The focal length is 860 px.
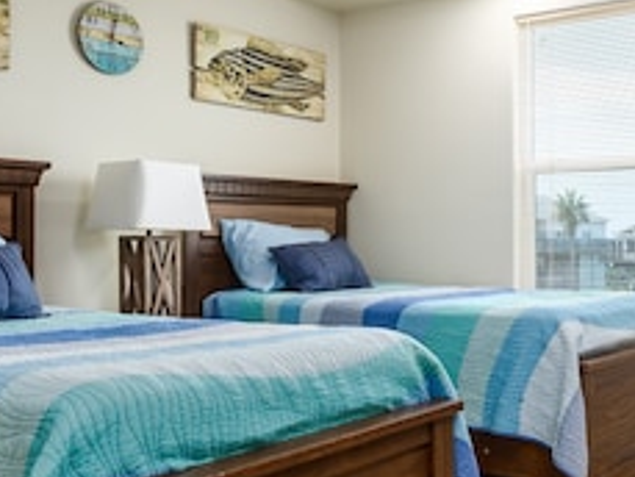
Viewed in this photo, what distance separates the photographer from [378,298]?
3482 millimetres

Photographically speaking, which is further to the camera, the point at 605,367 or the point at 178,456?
the point at 605,367

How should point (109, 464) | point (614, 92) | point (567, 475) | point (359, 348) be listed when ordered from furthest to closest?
1. point (614, 92)
2. point (567, 475)
3. point (359, 348)
4. point (109, 464)

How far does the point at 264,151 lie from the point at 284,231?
540mm

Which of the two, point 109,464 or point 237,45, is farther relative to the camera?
point 237,45

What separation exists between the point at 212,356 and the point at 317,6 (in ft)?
10.9

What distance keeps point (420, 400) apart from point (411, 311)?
1.08 meters

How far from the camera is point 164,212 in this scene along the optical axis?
3.44 m

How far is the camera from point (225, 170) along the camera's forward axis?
4.29 meters

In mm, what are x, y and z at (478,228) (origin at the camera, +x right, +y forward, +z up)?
(824, 4253, 49)

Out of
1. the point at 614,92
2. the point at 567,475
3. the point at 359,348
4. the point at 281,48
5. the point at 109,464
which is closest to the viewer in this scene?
the point at 109,464

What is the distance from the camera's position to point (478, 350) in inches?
117

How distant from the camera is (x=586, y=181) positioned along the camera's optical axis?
12.9ft

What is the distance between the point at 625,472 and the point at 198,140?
95.8 inches

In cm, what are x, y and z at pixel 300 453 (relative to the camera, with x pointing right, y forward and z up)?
(-2, 175, -43)

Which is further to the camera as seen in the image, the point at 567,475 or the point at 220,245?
the point at 220,245

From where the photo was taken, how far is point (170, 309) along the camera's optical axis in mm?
3745

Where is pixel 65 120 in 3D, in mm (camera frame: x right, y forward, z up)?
(-991, 3715, 480)

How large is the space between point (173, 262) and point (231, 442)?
217cm

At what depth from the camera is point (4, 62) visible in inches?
138

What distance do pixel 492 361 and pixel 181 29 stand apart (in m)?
2.20

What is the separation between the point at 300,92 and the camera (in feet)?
15.3

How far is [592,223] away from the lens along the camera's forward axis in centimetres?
390
